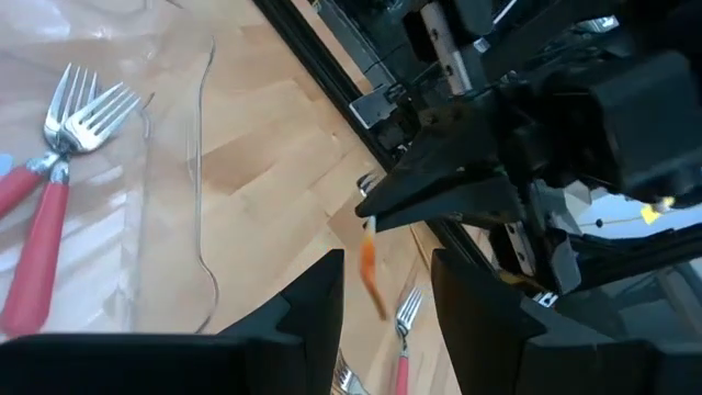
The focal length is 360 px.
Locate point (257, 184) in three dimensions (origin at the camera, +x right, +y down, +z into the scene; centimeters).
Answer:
(-10.5, -1.7, 38.6)

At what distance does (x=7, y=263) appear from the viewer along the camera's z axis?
0.21 meters

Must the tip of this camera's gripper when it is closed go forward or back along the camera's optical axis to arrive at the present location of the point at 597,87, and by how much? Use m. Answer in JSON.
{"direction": "forward", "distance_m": 0.025}

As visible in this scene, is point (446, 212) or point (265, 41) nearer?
point (446, 212)

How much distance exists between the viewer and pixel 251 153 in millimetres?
402

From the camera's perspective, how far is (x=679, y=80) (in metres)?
0.13

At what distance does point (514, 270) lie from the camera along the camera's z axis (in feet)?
0.76

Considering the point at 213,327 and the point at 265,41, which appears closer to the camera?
the point at 213,327

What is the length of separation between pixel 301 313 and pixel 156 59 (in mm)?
395

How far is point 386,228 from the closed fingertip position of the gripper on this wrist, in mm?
79

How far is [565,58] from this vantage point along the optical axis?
192mm

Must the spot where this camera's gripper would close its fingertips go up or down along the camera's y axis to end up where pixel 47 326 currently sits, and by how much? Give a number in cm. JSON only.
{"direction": "down", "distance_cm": 5.7}

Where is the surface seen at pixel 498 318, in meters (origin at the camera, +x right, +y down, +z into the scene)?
(0.027, 0.022, 0.066)

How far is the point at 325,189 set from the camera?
0.47 meters

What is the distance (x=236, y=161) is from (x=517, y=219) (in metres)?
0.29

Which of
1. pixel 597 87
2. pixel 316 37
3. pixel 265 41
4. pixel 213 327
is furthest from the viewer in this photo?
pixel 316 37

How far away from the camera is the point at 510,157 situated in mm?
181

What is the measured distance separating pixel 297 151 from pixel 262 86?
0.335 ft

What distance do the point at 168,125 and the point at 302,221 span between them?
168 mm

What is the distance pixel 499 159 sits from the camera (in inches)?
7.35

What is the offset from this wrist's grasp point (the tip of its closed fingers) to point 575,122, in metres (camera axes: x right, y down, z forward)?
(0.086, -0.053, 0.044)

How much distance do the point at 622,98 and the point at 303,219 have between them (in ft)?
1.08

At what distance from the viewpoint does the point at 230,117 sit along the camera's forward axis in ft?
1.32

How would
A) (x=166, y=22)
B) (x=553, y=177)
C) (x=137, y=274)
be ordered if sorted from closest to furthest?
(x=553, y=177)
(x=137, y=274)
(x=166, y=22)

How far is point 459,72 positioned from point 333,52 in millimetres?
522

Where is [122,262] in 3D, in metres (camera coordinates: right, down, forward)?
(-0.170, 0.045, 0.258)
